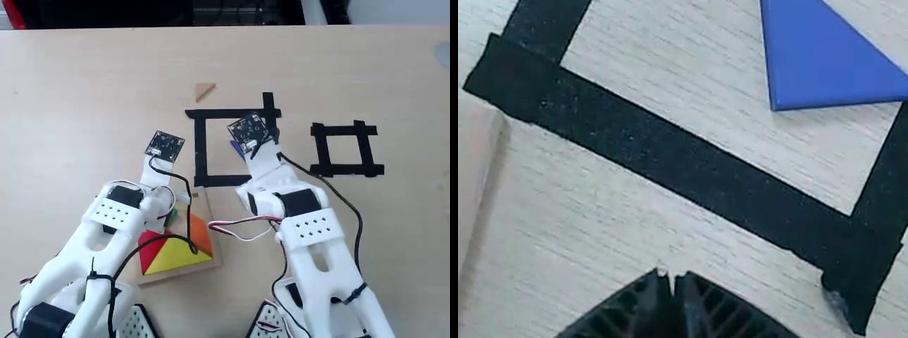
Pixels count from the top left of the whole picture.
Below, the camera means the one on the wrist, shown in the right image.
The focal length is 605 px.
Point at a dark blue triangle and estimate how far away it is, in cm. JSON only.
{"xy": [821, 46], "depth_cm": 18.2}
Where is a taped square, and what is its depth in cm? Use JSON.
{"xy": [660, 150], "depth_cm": 18.4}
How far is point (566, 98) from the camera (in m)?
0.181
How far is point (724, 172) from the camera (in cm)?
18.6
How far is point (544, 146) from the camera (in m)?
0.180
